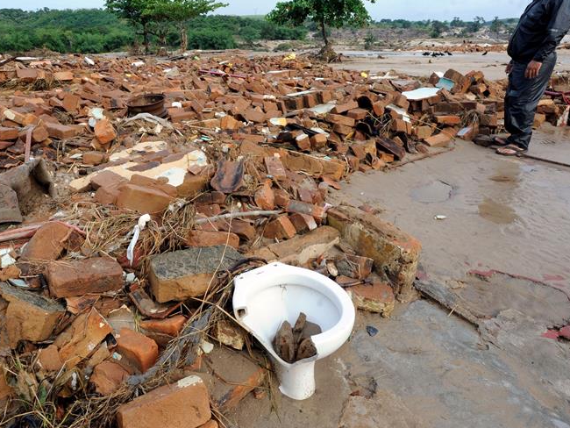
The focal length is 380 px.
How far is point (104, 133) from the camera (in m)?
4.479
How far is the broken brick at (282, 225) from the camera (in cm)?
309.2
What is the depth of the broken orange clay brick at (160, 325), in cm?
215.6
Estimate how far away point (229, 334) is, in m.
2.184
